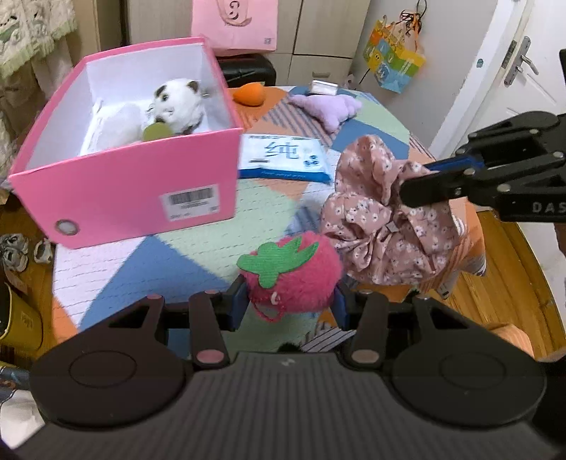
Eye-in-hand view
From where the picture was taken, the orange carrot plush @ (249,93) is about 39.2cm away.
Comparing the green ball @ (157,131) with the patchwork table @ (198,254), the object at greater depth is the green ball.
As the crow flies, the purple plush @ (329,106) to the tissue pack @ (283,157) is 15.2cm.
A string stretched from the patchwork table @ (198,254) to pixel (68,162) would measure 14.4cm.
